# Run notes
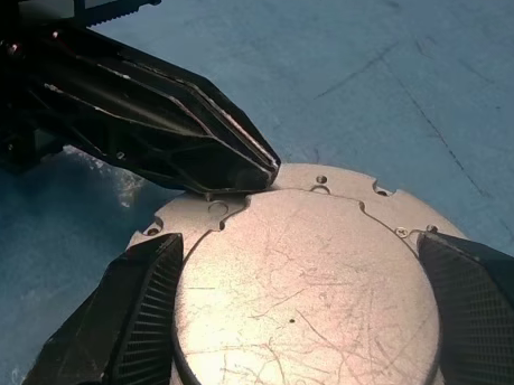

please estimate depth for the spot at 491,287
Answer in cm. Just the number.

7.5

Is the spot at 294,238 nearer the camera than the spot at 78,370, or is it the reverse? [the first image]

spot at 78,370

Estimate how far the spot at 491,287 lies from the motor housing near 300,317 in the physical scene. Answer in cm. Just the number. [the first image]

3.5

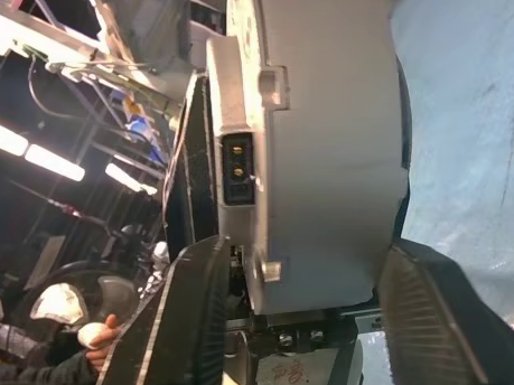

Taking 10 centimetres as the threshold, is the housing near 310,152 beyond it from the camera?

no

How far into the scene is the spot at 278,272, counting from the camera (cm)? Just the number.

9.2

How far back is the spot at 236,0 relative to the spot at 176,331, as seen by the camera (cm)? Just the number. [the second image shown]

2.9

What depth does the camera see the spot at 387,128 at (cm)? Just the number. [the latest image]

7.7

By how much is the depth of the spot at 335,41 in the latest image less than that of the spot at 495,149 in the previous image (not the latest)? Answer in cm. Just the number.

10.4

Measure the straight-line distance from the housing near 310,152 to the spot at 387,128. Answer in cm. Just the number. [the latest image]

1.4

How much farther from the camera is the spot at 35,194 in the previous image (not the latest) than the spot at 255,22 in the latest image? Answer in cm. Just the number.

7.7

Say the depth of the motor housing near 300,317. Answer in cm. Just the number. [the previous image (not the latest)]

8.9

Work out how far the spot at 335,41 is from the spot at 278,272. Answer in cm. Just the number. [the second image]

4.6

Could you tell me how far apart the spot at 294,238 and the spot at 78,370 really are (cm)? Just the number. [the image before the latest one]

5.5

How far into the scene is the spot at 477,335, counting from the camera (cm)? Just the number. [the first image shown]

7.7

